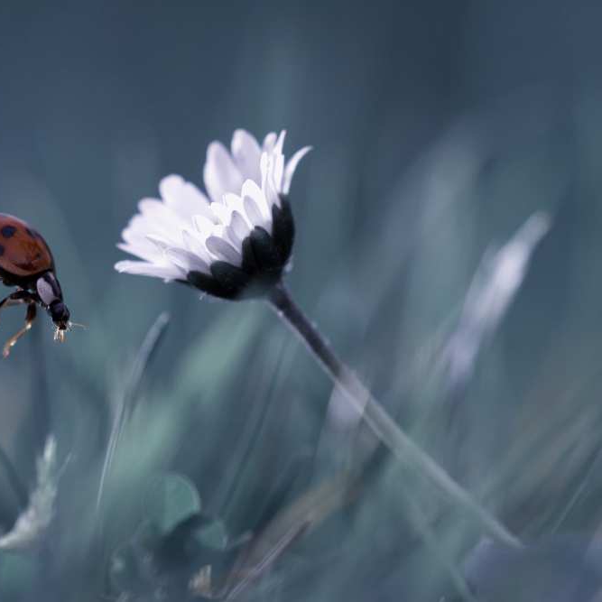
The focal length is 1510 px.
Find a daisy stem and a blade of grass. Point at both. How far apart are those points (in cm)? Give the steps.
Daisy stem: pixel (383, 417), depth ~ 7.5 cm
Blade of grass: pixel (129, 398), depth ~ 7.6 cm
Difference across the image ~ 1.3 cm
Depth difference = 7.6 - 7.5 = 0.1 cm
Distance = sqrt(difference across the image**2 + depth difference**2) = sqrt(1.3**2 + 0.1**2) = 1.3 cm
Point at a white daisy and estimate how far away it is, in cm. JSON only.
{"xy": [219, 220], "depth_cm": 8.8}
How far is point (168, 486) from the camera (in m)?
0.07
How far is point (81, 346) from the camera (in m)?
0.10
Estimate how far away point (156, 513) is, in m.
0.07
